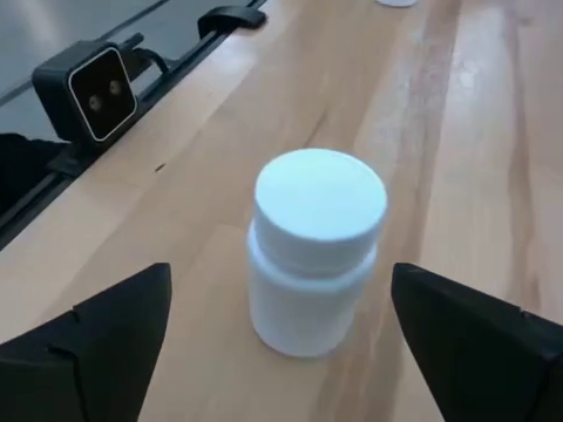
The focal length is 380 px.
The upright pill bottle at pixel (316, 249) lies roughly 2 centimetres from the fingertips.
